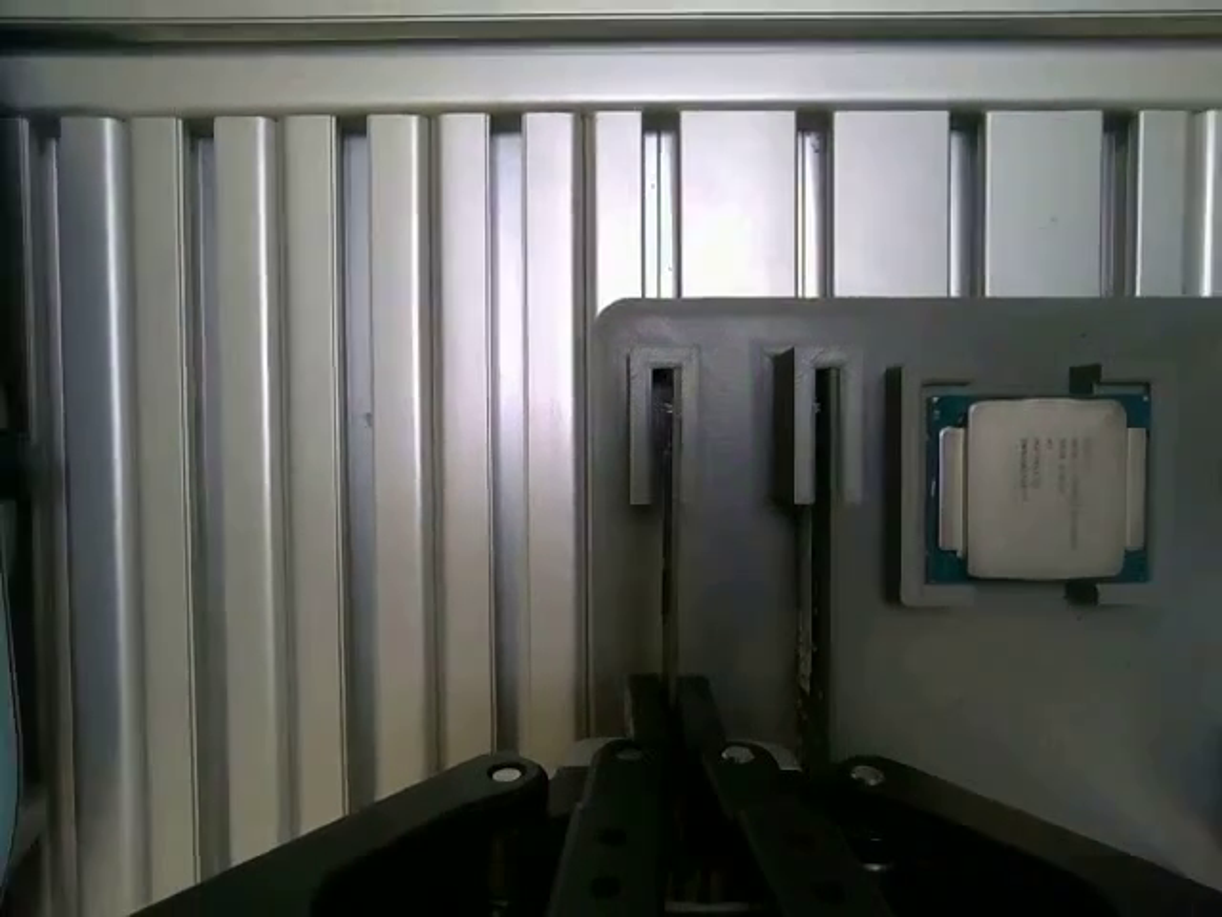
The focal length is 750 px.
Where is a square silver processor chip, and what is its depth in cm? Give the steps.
Pixel: (1045, 457)
Edge pixels: (1045, 580), (1047, 400)
Apparent size = √((1047 − 1045)² + (580 − 400)²) = 180 px
Physical size ≈ 4.2 cm
Depth = focal length × physical size ÷ apparent size = 750 × 4.2 ÷ 180 = 17.5 cm
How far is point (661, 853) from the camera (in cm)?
8.3
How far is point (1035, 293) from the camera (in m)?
0.193
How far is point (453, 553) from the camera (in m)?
0.198
